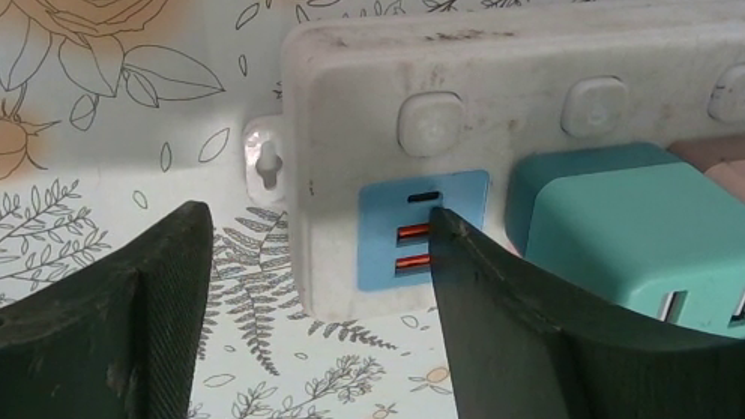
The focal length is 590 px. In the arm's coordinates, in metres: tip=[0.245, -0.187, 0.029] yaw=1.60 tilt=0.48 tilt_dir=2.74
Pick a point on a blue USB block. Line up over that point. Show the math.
Blue USB block: pixel (400, 204)
Going straight down, the gripper lands at: (317, 216)
Gap right in the picture ≈ 0.020 m
Gap up in the picture ≈ 0.004 m
Picture right, in the arm's axes = (cos(yaw), sin(yaw)) = (cos(1.60), sin(1.60)) = (-0.029, 1.000)
Picture up, in the arm's axes = (-sin(yaw), cos(yaw)) = (-1.000, -0.029)
Move = gap right × picture right + gap up × picture up = 0.020 × (-0.029, 1.000) + 0.004 × (-1.000, -0.029) = (-0.005, 0.020) m
Goal = tip + move = (0.245, -0.187) + (-0.005, 0.020) = (0.240, -0.167) m
Length of the move = √((-0.005)² + 0.020²) = 0.021 m
Lined up already (within 0.02 m)? 0.021 ≥ 0.02, so no
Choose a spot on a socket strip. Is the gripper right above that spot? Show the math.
Socket strip: pixel (660, 72)
Going straight down, the gripper lands at: (317, 216)
Gap right in the picture ≈ 0.084 m
Gap up in the picture ≈ 0.035 m
Picture right, in the arm's axes = (cos(yaw), sin(yaw)) = (cos(1.60), sin(1.60)) = (-0.029, 1.000)
Picture up, in the arm's axes = (-sin(yaw), cos(yaw)) = (-1.000, -0.029)
Move = gap right × picture right + gap up × picture up = 0.084 × (-0.029, 1.000) + 0.035 × (-1.000, -0.029) = (-0.037, 0.083) m
Goal = tip + move = (0.245, -0.187) + (-0.037, 0.083) = (0.208, -0.104) m
Length of the move = √((-0.037)² + 0.083²) = 0.091 m
Lined up (within 0.02 m)? 0.091 ≥ 0.02, so no
